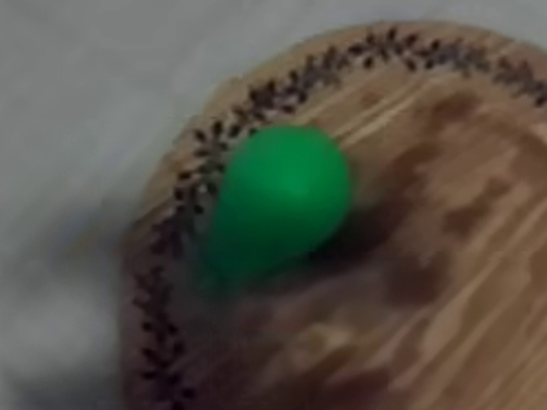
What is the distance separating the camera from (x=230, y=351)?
422 mm

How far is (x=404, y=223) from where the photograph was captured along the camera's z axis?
1.434 feet

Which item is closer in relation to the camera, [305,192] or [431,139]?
[305,192]

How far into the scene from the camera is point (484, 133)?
44.7 centimetres

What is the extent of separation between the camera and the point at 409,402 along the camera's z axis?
0.413m

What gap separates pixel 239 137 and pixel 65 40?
0.120 meters

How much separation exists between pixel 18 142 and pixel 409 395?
0.249 m

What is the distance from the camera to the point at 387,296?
428mm

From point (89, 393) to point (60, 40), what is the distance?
0.198 meters

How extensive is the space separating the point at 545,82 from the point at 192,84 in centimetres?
19.1

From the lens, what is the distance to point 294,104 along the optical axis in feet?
1.479

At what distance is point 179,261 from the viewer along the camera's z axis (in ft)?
1.413

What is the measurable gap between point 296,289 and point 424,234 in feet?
0.234

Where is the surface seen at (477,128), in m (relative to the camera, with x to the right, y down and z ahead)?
(0.108, -0.041, 0.449)

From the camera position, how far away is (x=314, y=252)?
1.425 ft

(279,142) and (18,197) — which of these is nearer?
(279,142)

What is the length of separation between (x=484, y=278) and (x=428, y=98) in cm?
10.0

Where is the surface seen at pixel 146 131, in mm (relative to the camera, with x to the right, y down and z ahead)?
(-68, -40, 457)

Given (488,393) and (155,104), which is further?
(155,104)

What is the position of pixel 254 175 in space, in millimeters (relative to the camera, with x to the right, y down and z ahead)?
(-8, -13, 391)

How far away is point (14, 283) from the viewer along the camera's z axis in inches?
17.29
